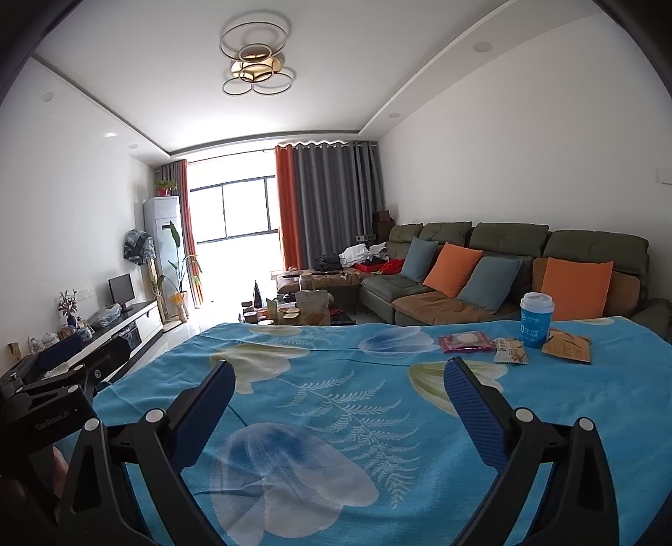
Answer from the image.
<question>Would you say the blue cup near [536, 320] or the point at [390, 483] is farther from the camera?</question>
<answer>The blue cup near [536, 320]</answer>
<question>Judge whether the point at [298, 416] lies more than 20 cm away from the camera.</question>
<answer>Yes</answer>
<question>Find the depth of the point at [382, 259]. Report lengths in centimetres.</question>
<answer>295.4 cm</answer>
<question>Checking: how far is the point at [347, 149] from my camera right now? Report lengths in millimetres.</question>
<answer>3587 mm</answer>
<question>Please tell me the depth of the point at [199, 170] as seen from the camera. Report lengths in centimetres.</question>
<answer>333.8 cm</answer>
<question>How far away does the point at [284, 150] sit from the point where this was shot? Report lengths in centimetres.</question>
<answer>339.5 cm</answer>
